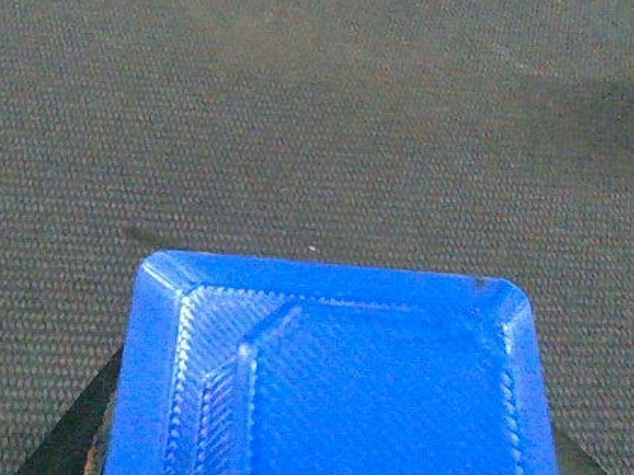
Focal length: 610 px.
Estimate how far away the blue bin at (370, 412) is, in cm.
6.5
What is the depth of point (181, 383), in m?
0.063
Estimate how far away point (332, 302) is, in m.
0.068
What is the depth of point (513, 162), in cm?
16.9
